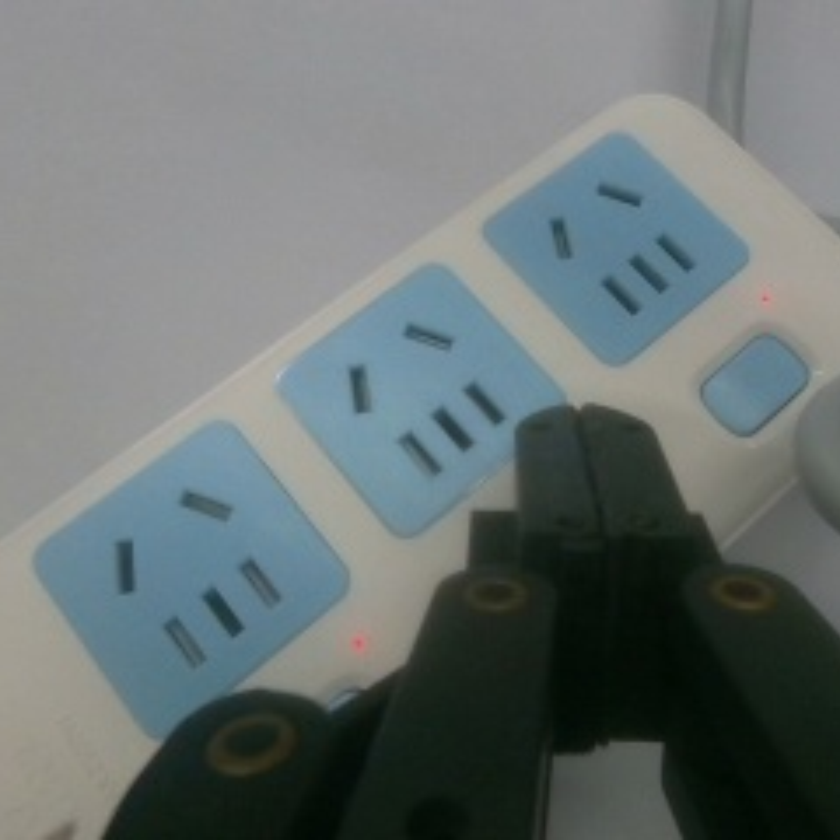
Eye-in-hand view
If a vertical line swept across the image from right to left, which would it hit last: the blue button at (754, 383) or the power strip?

The power strip.

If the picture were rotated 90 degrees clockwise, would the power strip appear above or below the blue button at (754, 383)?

Above.

